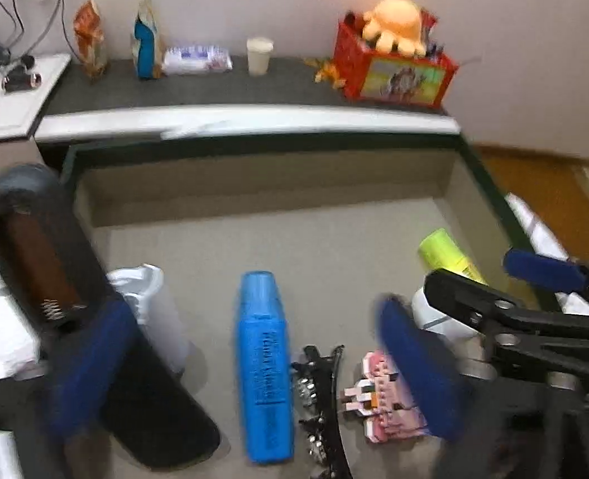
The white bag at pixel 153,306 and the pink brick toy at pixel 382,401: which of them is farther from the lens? That would be the pink brick toy.
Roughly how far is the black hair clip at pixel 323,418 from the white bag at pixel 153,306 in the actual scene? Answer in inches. Roughly 3.9 inches in a straight line.
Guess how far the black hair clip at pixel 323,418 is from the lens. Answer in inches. Roughly 6.2 inches from the viewpoint.
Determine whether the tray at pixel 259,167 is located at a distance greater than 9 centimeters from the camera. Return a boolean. True
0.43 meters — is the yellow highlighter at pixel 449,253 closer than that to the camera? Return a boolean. True
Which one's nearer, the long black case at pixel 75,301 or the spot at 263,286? It's the long black case at pixel 75,301.
